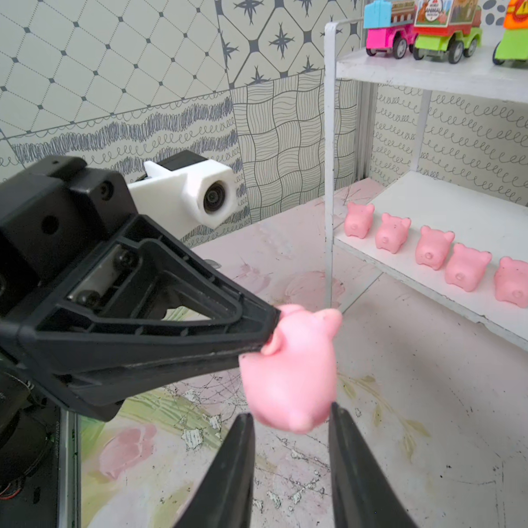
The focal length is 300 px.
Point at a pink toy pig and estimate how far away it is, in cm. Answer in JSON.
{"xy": [287, 375], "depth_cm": 9.9}
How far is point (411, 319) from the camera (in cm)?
46.0
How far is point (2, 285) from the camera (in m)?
0.101
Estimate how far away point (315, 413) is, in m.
0.094
